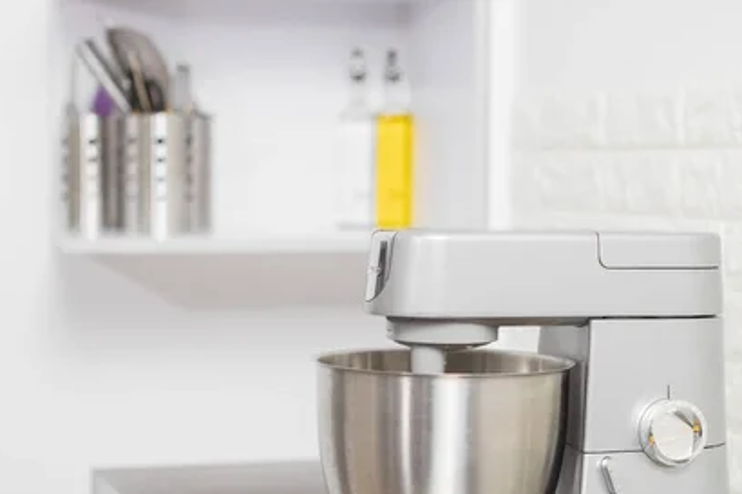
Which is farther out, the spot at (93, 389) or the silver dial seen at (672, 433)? the spot at (93, 389)
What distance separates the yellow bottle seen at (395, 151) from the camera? 3.35 m
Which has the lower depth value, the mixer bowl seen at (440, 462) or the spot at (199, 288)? the mixer bowl seen at (440, 462)
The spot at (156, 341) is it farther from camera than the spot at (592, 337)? yes
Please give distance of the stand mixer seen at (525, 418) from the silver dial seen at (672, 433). 0.16 m
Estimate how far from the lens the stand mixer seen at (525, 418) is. 2.16 m
